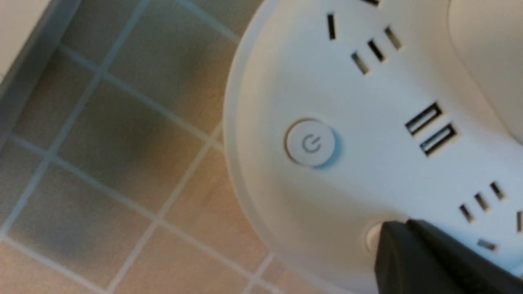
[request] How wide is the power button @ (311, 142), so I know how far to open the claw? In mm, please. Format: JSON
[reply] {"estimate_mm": 15}
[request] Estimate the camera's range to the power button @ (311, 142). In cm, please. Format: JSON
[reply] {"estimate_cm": 11.2}
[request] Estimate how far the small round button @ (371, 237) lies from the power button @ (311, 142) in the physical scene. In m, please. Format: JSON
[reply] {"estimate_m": 0.038}
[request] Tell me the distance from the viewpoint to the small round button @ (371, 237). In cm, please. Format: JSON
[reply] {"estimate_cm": 12.1}
